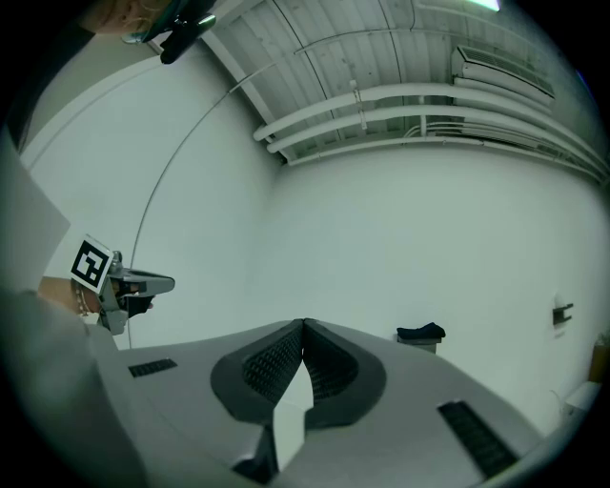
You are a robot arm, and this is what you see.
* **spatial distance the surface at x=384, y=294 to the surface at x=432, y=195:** 73 centimetres.
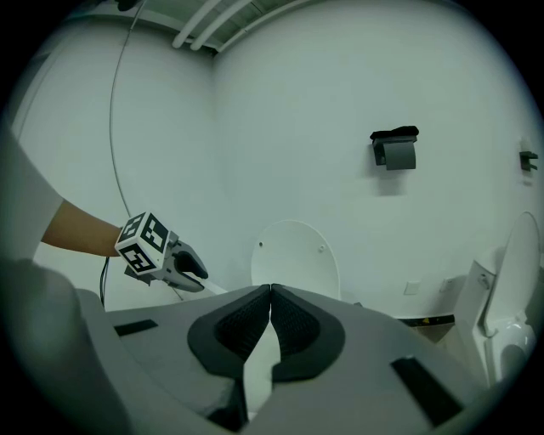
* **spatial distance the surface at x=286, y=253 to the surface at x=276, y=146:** 62 centimetres.
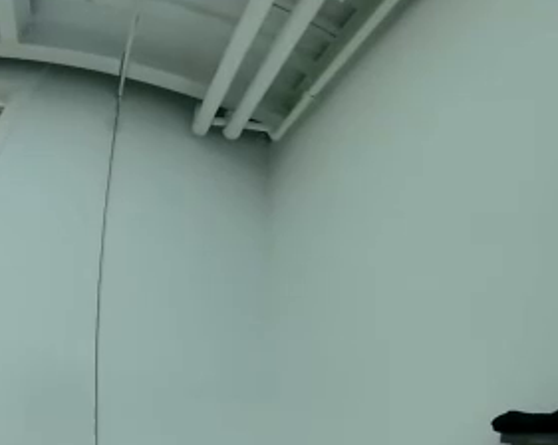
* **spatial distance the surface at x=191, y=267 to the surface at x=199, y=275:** 5 centimetres.
